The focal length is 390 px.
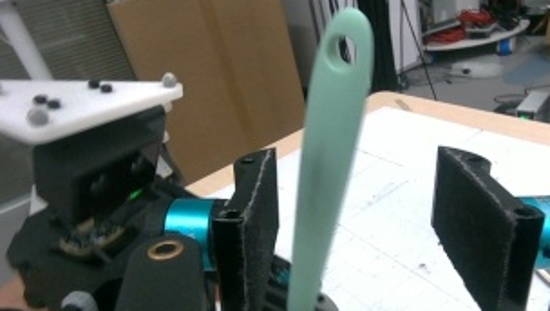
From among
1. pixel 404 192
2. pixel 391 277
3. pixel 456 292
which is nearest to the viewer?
pixel 456 292

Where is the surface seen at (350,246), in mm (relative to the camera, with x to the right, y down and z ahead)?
(75, 91, 383)

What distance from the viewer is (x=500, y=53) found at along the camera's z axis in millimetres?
2635

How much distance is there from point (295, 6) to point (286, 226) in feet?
6.653

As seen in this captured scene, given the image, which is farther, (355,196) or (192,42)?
(192,42)

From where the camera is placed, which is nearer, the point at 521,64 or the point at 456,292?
the point at 456,292

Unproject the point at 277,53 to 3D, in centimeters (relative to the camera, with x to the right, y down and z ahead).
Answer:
(1.9, -51.1, 199.3)

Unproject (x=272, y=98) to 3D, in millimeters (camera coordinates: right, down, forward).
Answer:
(-8, -293, 2050)

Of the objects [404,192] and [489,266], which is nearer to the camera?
[489,266]

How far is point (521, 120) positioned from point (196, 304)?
0.618 m

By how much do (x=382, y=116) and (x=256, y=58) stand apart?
1.403m

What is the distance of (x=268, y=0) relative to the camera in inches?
74.81

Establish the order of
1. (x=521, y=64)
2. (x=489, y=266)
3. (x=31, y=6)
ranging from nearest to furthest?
(x=489, y=266) → (x=31, y=6) → (x=521, y=64)

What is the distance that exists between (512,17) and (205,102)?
2412 mm

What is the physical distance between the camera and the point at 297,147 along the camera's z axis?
0.627 m

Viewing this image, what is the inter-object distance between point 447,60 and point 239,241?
121.20 inches

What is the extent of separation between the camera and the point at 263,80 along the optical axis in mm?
2002

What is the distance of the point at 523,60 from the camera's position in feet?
7.962

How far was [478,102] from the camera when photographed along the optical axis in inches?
81.58

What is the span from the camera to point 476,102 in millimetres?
2077

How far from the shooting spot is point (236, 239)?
0.073 meters

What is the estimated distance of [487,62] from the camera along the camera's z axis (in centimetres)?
254.5

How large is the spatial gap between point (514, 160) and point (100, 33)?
232.6cm
